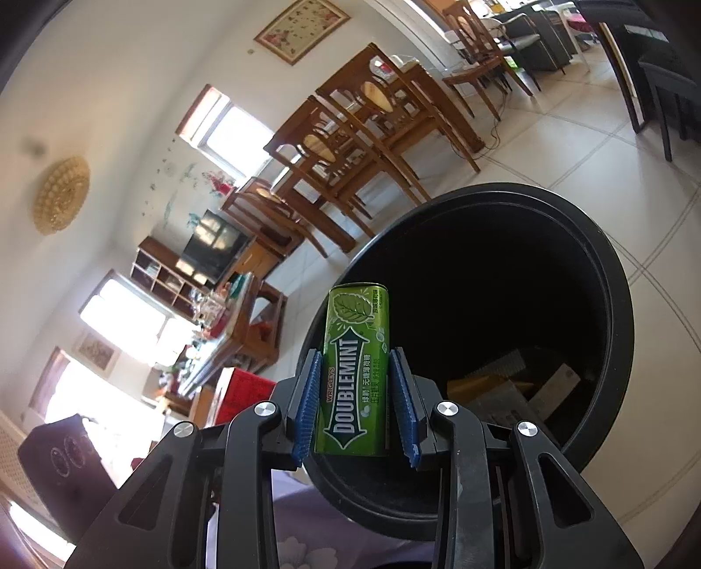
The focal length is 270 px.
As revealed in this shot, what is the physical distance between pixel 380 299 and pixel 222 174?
3496mm

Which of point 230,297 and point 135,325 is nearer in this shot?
point 230,297

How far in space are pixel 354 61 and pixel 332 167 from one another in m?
0.64

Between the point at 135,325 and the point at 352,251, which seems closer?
the point at 352,251

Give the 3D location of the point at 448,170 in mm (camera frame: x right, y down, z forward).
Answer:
(664, -843, 1627)

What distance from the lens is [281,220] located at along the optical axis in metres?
2.08

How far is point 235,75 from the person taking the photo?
217.1cm

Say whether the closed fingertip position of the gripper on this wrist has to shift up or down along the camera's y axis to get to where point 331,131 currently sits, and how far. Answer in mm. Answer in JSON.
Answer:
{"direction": "up", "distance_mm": 967}

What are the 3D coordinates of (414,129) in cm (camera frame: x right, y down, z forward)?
(36.6, -96.3, 133.8)

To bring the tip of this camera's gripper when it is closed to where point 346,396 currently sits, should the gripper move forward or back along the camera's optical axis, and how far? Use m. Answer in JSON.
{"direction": "back", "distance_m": 0.028}

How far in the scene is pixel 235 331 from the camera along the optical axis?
1.84 metres

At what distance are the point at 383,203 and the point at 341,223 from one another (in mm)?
495

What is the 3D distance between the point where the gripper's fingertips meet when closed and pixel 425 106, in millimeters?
1567

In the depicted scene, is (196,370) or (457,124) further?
(196,370)

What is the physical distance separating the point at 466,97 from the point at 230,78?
2677mm

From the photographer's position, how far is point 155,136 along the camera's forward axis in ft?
8.03

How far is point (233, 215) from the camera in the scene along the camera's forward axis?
2.93 m

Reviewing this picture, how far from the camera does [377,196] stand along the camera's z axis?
2.22m

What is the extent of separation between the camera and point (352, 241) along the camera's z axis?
2048mm

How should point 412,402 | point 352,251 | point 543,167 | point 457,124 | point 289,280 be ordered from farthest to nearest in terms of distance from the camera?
point 289,280
point 352,251
point 457,124
point 543,167
point 412,402

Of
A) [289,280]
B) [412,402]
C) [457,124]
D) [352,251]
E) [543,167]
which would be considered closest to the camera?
[412,402]

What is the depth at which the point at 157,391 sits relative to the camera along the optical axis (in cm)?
275.7

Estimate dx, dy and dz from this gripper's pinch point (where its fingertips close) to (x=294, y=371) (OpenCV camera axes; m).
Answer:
(-0.378, 0.472, 1.575)

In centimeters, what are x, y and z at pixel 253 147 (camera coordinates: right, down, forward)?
(-123.0, -183.8, 287.5)

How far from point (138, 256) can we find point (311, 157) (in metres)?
3.70

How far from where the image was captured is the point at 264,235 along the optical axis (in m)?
3.19

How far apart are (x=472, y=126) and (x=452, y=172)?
0.62m
